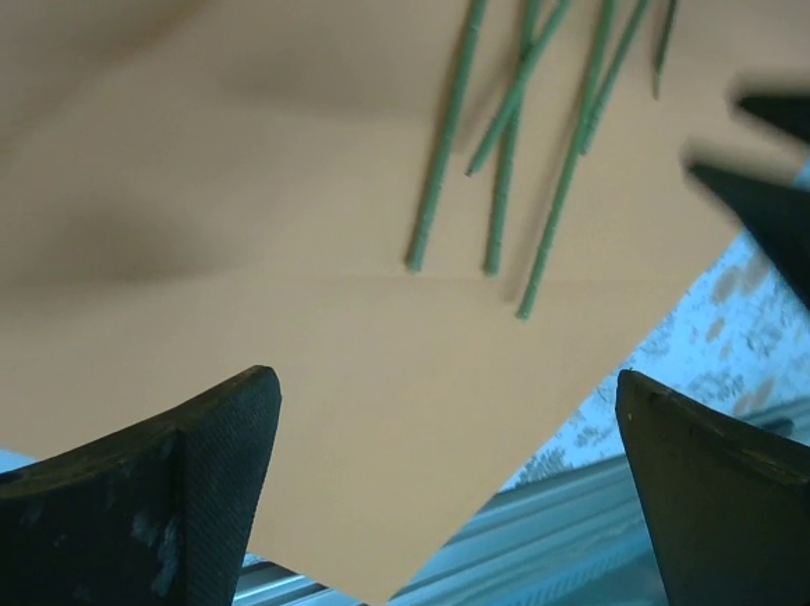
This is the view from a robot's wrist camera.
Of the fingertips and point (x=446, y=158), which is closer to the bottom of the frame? the fingertips
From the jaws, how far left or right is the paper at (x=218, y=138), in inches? left by 2.7 inches
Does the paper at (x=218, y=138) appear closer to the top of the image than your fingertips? yes
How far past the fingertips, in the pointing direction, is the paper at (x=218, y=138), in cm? 6.1 centimeters
